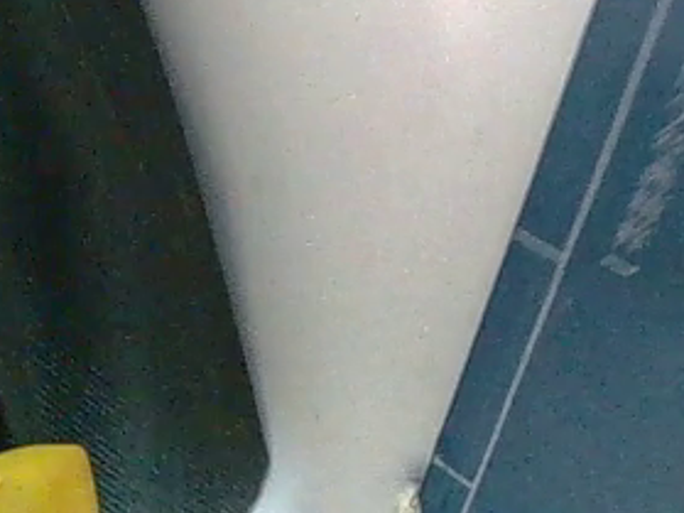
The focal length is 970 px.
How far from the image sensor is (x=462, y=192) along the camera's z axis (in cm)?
16.6

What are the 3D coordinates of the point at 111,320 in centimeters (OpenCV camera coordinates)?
(-3.8, 1.0, 16.6)

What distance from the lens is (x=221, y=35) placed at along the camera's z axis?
18.7 centimetres

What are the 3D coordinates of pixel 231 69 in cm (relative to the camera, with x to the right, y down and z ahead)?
(-2.2, -3.7, 18.8)

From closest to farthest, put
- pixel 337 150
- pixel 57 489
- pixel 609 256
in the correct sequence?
pixel 57 489 → pixel 609 256 → pixel 337 150

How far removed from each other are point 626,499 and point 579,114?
62 millimetres

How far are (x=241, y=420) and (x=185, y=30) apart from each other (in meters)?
0.081

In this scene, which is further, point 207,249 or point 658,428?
point 207,249

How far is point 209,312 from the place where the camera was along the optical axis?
19.4 cm

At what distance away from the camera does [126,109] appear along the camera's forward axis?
0.178 meters

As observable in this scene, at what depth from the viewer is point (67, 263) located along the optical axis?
160 mm

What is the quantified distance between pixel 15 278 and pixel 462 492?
3.40 inches

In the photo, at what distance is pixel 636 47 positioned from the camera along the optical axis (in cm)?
13.2

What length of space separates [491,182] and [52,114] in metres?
0.074

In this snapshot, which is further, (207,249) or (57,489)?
(207,249)

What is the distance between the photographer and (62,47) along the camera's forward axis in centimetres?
16.3

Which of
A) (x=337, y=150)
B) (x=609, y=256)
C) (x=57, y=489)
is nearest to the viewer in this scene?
(x=57, y=489)

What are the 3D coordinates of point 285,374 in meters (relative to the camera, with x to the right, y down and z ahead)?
(-0.012, 0.024, 0.208)

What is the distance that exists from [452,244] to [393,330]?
0.079 feet

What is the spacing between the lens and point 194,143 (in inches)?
7.90

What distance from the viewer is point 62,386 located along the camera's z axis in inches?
6.20

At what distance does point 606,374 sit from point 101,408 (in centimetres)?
8.2

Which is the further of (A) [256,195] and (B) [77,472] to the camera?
(A) [256,195]
